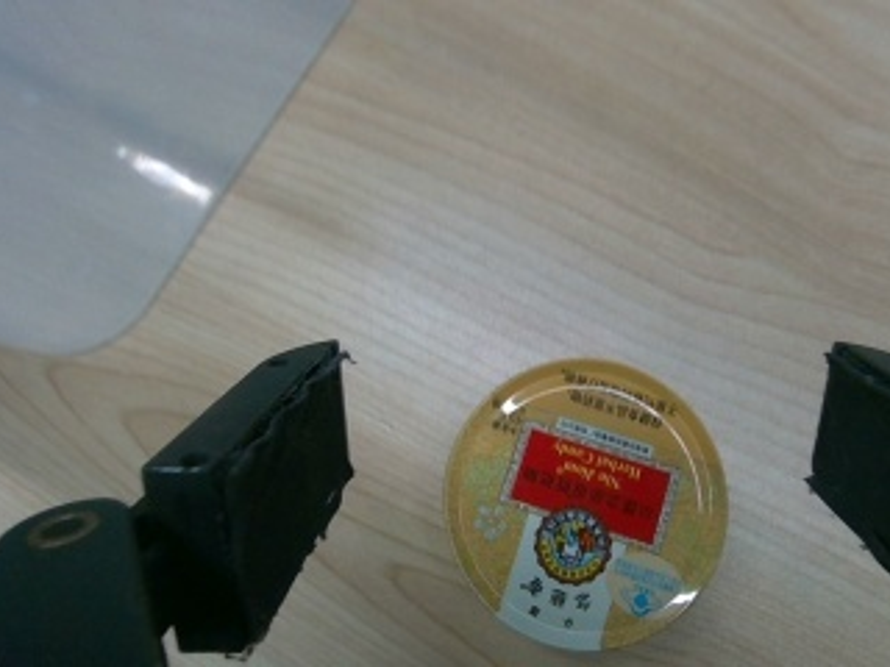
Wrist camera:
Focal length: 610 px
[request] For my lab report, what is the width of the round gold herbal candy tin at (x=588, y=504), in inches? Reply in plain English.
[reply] The round gold herbal candy tin at (x=588, y=504) has a width of 2.5 in.
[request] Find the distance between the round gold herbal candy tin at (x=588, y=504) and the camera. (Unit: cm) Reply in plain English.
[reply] Along the camera's viewing axis, the round gold herbal candy tin at (x=588, y=504) is 13.9 cm out.
